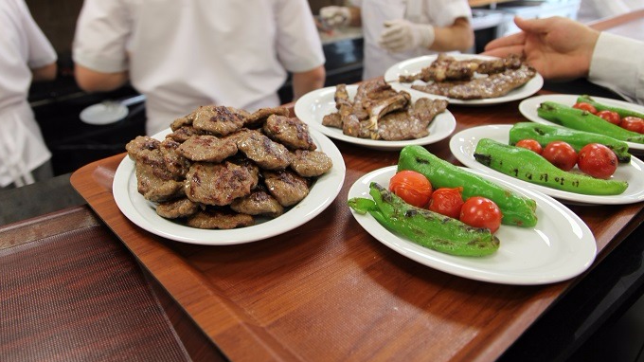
Test: the green grilled pepper near 425,225 width greater than 2 centimeters? Reply YES or NO.
Answer: YES
what length is the plate of grilled meat near 228,176
Measure in cm. Just the number.
Answer: 27.5
Give me the longest visible dimension of the white plate near 516,244. Measure in cm. Just the number.
Answer: 25.2
Roughly how long would you say the green grilled pepper near 425,225 is in cm? Just the number.
Answer: 16.2
Which is the more distant of the white glove near 405,35 and the plate of grilled meat near 228,176?
Answer: white glove
How far would I have to move to get from the white plate near 516,244 to the green grilled pepper near 425,225 in a straight line in cm? Just the number.
Answer: 10.2
